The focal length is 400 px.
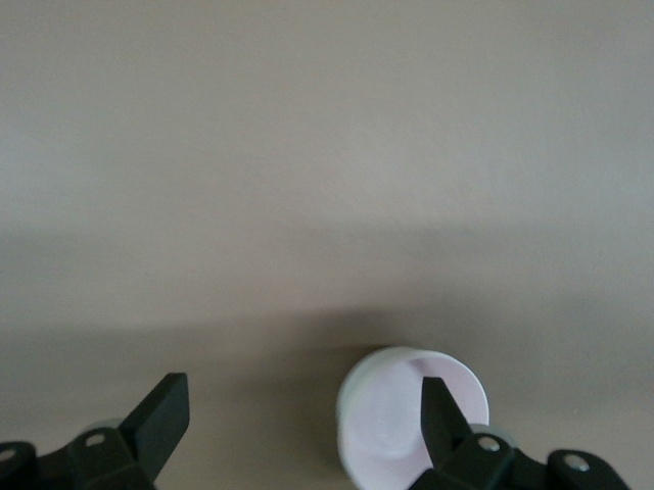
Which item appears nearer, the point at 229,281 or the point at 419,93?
the point at 229,281

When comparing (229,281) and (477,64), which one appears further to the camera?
(477,64)

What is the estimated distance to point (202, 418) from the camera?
11.49 inches

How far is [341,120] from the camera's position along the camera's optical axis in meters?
0.300

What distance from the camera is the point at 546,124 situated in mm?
343

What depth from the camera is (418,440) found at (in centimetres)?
30.9

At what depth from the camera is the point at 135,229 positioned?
0.887 ft

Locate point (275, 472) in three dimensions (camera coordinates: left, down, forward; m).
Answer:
(0.043, 0.175, 0.309)

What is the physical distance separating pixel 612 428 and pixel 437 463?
1.234 feet

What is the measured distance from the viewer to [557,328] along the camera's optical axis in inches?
14.26

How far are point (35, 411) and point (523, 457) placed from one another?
29.9cm

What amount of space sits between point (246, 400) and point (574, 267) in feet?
1.019

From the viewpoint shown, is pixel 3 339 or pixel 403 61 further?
pixel 403 61

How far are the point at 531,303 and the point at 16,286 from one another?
15.65 inches

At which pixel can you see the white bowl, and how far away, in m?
[353,392], 0.288 m

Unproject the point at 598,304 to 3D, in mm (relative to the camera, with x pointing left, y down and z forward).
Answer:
(-253, 52, 371)

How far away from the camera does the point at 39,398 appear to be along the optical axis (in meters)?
0.263

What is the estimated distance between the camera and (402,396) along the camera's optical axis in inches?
11.87
